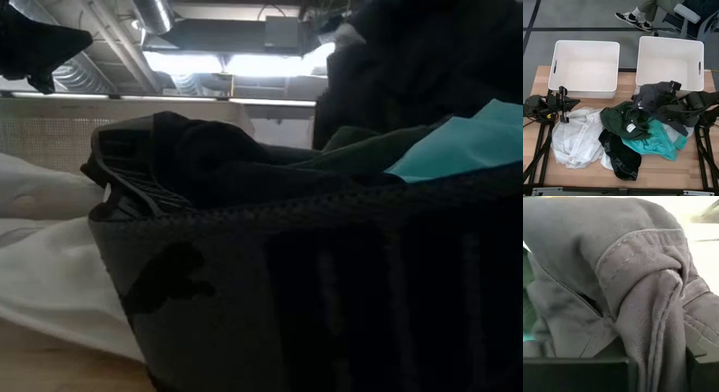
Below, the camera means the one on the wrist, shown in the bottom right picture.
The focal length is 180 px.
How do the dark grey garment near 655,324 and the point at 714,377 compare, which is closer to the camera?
Pretty sure it's the point at 714,377.
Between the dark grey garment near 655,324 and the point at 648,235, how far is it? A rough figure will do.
I'd say 2 in.
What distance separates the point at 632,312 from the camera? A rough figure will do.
Close to 3 in.
